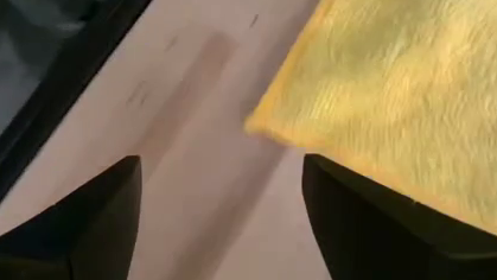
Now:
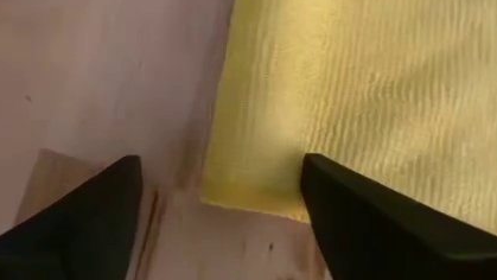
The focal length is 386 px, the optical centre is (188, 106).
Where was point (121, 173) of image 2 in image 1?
on the gripper
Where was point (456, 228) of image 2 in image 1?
on the gripper
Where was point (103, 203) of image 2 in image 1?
on the gripper
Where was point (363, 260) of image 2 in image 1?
on the gripper
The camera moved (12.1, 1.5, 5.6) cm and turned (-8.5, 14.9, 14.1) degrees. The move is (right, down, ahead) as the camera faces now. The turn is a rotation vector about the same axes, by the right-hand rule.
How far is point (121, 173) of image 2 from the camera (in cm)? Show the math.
In image 1: it moves with the camera, so can't triangulate
Depth by eye ≈ 9.0 cm
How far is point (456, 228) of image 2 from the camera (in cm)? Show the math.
In image 1: it moves with the camera, so can't triangulate
Depth by eye ≈ 6.5 cm
